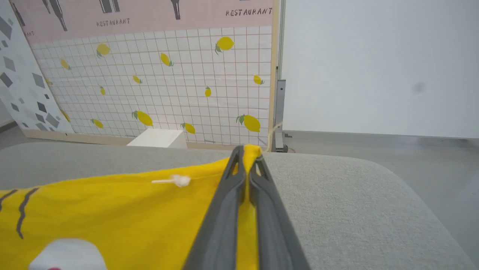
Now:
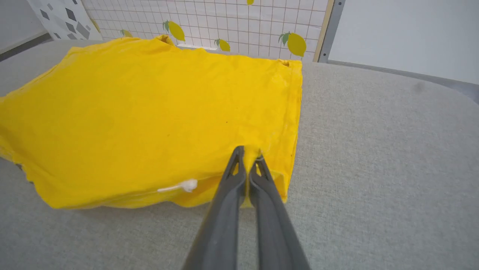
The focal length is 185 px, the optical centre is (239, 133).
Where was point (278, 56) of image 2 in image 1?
[238, 133]
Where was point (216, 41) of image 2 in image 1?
[182, 124]
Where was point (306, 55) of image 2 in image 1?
[262, 131]
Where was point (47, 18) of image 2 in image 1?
[17, 110]
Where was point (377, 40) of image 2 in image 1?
[318, 112]
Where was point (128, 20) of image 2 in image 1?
[98, 111]
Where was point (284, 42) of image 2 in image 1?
[241, 122]
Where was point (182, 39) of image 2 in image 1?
[150, 124]
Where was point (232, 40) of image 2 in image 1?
[196, 123]
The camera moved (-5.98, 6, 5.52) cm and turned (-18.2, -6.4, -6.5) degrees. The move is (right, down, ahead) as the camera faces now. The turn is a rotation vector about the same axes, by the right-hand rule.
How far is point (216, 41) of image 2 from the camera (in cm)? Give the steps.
Match in image 1: (182, 124)
Lens distortion: small
Corrected for the turn = (182, 124) rotated by (18.2, 6.4, 6.5) degrees = (206, 58)
Parallax in y = 58 - 41 = 17 px
Pixels from centre = 58 - 133 = -75 px
Depth = (focal length · move down - pixels from centre · move ahead) / parallax = (185 · 6 - (-75) · 5.52) / 17 = (1110 - (-414)) / 17 = 1524 / 17 = 89.6 cm
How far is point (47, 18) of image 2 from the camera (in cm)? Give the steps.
Match in image 1: (17, 110)
Lens distortion: too large to triangulate
Depth ≈ 115.1 cm
